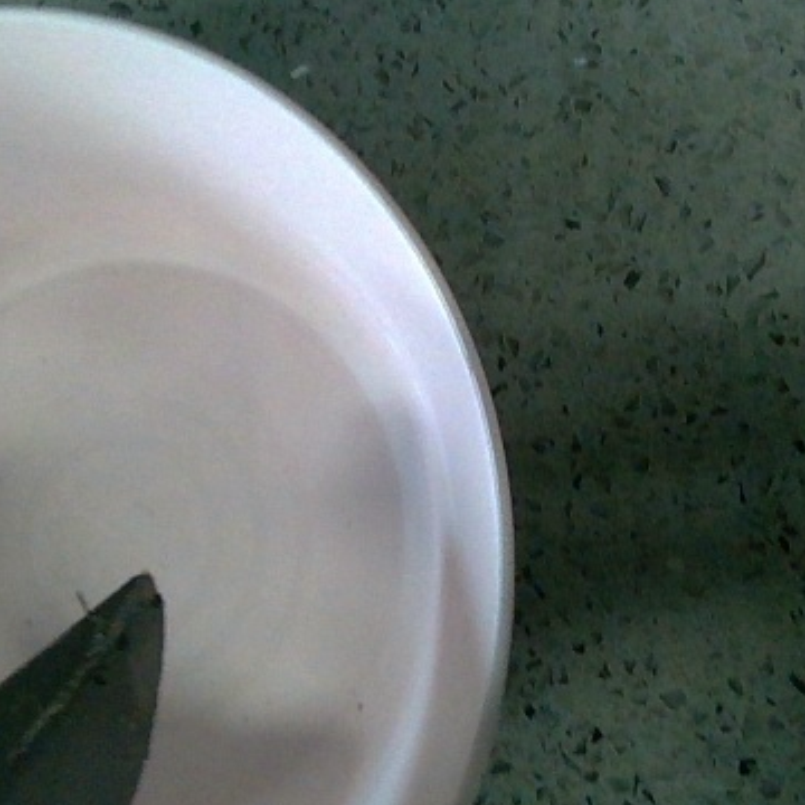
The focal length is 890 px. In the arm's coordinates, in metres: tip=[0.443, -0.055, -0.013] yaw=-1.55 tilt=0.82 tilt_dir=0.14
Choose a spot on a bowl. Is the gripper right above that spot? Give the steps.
Bowl: pixel (72, 323)
Going straight down, the gripper lands at: (497, 601)
Error right in the picture ≈ -0.064 m
Error up in the picture ≈ 0.041 m
Picture right, in the arm's axes = (cos(yaw), sin(yaw)) = (cos(-1.55), sin(-1.55)) = (0.021, -1.000)
Picture up, in the arm's axes = (-sin(yaw), cos(yaw)) = (1.000, 0.021)
Move = error right * picture right + error up * picture up = -0.064 * (0.021, -1.000) + 0.041 * (1.000, 0.021) = (0.040, 0.065) m
Target = tip + move = (0.443, -0.055) + (0.040, 0.065) = (0.483, 0.010) m
Distance to move = sqrt(0.040^2 + 0.065^2) = 0.076 m
Lined up (within 0.02 m)? 0.076 >= 0.02, so no
